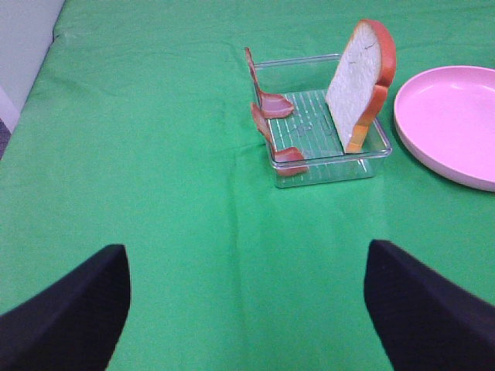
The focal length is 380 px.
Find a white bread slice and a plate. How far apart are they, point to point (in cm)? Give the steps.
White bread slice: at (358, 89), depth: about 43.9 cm
Plate: at (444, 107), depth: about 51.6 cm
Offset across the image: about 13.7 cm
Depth offset = 51.6 - 43.9 = 7.7 cm
Distance = sqrt(offset across the image^2 + depth offset^2) = sqrt(13.7^2 + 7.7^2) = 15.7 cm
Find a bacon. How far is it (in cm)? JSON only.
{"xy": [275, 106], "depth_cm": 53.6}
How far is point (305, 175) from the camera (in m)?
0.436
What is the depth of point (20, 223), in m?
0.427
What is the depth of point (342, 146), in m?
0.485
